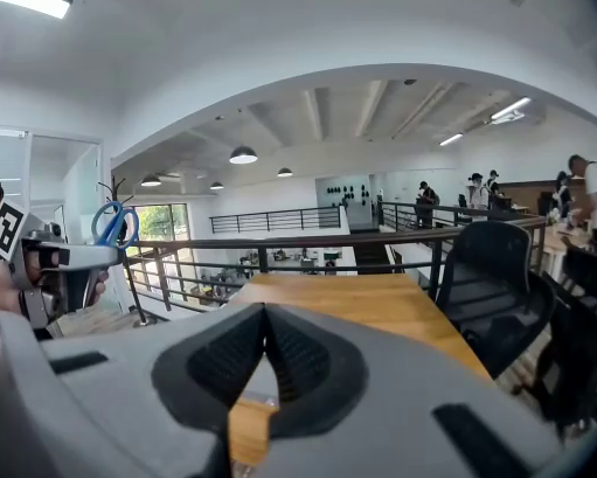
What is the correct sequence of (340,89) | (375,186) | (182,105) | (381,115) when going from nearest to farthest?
(182,105) → (340,89) → (381,115) → (375,186)

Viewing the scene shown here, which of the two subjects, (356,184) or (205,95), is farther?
(356,184)

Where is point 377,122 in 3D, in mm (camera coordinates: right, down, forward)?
(2511, -3401, 4523)

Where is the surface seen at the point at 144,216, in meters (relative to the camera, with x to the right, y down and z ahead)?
(-5.099, -0.633, 4.507)

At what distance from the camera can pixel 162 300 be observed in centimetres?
188.8

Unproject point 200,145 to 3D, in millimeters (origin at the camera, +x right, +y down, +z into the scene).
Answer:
(-2904, -2809, 4326)

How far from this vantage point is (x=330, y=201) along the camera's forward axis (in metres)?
6.96

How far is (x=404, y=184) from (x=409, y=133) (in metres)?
1.80

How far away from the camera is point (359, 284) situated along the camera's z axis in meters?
1.02

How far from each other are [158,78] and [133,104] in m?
0.51

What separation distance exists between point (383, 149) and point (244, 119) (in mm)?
4812

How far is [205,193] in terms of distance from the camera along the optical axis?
227.89 inches

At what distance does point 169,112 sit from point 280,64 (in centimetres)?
117.1

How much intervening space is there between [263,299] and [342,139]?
6.39m

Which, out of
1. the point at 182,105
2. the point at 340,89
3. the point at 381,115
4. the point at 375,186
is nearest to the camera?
the point at 182,105

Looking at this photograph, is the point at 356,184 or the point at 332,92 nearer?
the point at 332,92

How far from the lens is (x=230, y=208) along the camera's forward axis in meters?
6.87

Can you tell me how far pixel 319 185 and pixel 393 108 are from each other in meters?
3.79

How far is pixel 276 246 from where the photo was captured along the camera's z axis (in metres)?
1.36

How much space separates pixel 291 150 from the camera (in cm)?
591.7

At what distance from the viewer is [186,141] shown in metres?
3.87

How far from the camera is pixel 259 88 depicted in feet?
3.46

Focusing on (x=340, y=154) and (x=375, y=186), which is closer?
(x=340, y=154)
